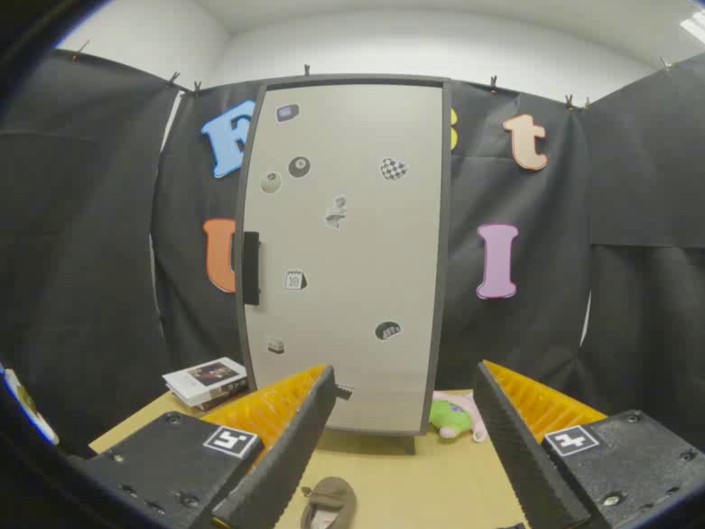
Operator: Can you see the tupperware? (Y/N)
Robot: N.
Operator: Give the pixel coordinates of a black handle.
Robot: <251, 267>
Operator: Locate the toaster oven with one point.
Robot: Can't see any toaster oven.
